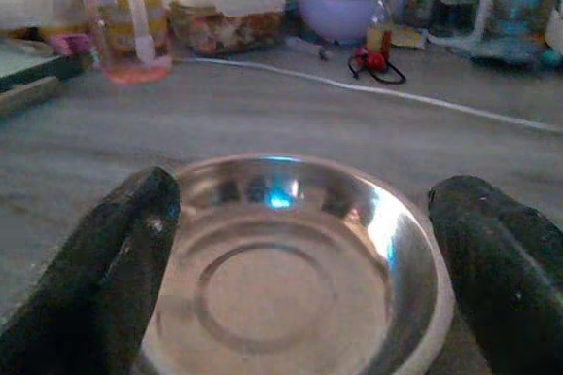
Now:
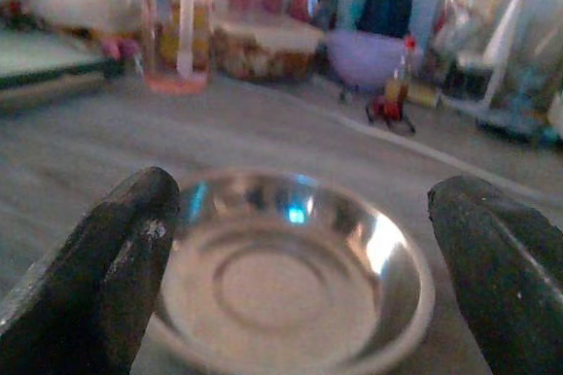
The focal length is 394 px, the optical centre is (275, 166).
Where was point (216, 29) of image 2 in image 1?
[172, 5]
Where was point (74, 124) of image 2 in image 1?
[29, 138]
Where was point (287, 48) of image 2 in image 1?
[253, 12]
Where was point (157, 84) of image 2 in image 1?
[117, 76]
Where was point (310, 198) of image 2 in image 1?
[295, 180]
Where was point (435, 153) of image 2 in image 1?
[430, 100]
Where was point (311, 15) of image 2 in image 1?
out of view
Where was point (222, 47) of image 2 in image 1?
[183, 23]
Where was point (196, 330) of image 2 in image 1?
[181, 365]
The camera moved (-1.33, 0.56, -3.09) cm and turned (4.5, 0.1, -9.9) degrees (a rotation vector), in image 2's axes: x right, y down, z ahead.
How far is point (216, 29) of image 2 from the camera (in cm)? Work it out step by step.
Same point in image 1: (172, 5)
Lens distortion: small
With the camera's turn undone = (172, 5) rotated by (-4.5, -0.1, 9.9) degrees = (200, 25)
Shift in x = 200 - 216 = -16 px
Pixels from centre = 200 - 275 = -75 px
Depth = (focal length * move right - pixels from centre * move ahead) / shift = (394 * (-1.33) - (-75) * (-3.09)) / (-16) = (-524.02 - 231.75) / (-16) = -755.77 / (-16) = 47.2 cm
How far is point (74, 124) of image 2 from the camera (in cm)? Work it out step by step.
Same point in image 1: (29, 138)
Lens distortion: small
With the camera's turn undone = (29, 138) rotated by (-4.5, -0.1, 9.9) degrees = (35, 127)
Shift in x = 35 - 74 = -39 px
Pixels from centre = 35 - 275 = -240 px
Depth = (focal length * move right - pixels from centre * move ahead) / shift = (394 * (-1.33) - (-240) * (-3.09)) / (-39) = (-524.02 - 741.6) / (-39) = -1265.62 / (-39) = 32.5 cm
